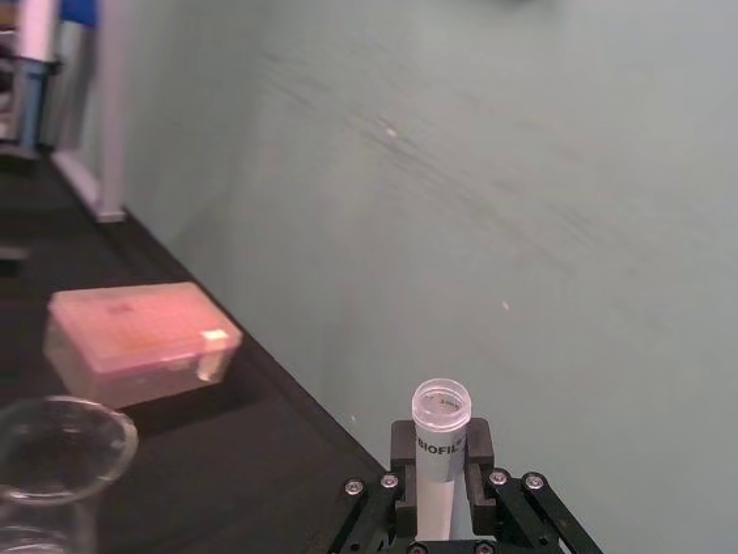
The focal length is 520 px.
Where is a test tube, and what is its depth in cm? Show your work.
Position in the image: (440, 398)
Endpoints: (416, 459), (463, 459)
Span in the image = 463 - 416 = 47 px
True span ≈ 1.4 cm
Distance = focal length · true span / span in the image = 520 · 1.4 / 47 = 15.5 cm
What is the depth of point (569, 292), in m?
0.711
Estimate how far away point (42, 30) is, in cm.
47.5
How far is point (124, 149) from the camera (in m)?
1.281
